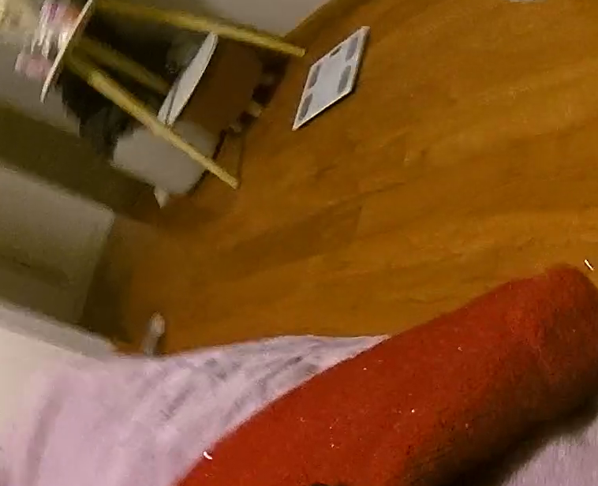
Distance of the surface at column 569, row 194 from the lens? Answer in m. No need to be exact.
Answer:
roughly 0.86 m
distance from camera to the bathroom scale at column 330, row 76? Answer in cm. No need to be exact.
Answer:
roughly 171 cm
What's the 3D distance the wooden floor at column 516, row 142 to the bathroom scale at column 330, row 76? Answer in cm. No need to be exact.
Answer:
roughly 82 cm
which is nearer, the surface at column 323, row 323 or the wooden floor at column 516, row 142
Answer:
the wooden floor at column 516, row 142
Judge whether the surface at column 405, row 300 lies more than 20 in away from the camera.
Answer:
yep
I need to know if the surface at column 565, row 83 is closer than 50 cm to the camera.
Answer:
nope
